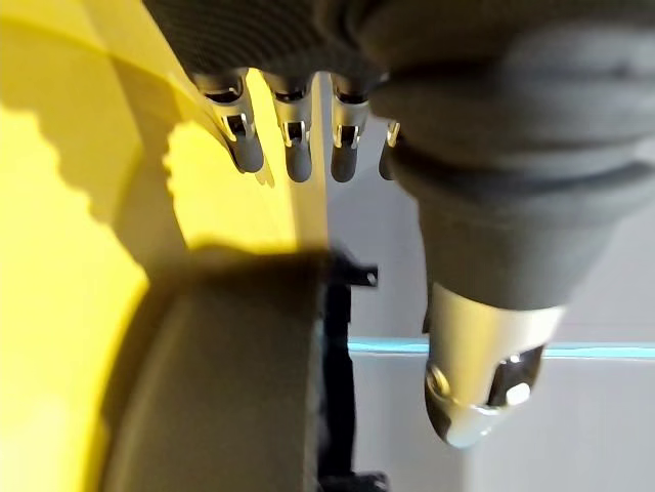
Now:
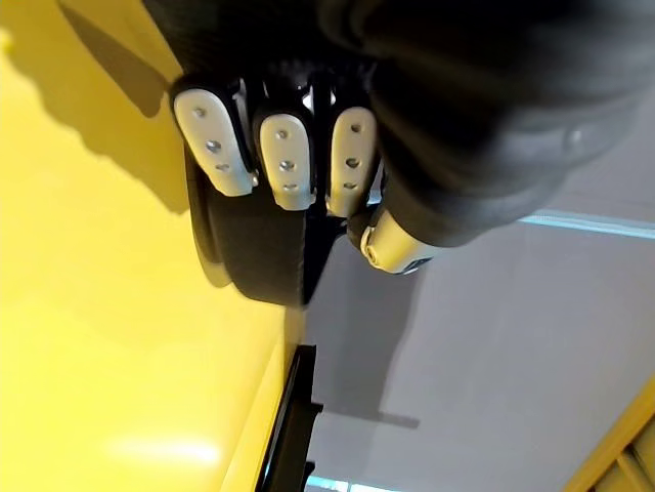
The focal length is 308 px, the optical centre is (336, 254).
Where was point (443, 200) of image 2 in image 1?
on the gripper
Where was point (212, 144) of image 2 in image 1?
moved
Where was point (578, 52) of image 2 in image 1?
on the gripper
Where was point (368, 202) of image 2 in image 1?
moved
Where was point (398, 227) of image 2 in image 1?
moved
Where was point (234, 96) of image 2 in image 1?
moved
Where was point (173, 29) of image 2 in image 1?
on the gripper
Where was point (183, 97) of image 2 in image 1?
moved
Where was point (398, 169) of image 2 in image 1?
on the gripper
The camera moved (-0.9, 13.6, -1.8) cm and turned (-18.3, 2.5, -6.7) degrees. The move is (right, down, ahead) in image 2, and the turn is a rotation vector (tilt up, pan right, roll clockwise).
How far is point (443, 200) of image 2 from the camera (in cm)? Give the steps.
Same point in image 1: it moves with the camera, so can't triangulate
Depth by eye ≈ 7.0 cm
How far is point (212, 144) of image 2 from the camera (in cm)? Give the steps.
Same point in image 1: it moved, so can't triangulate
Depth by eye ≈ 9.5 cm
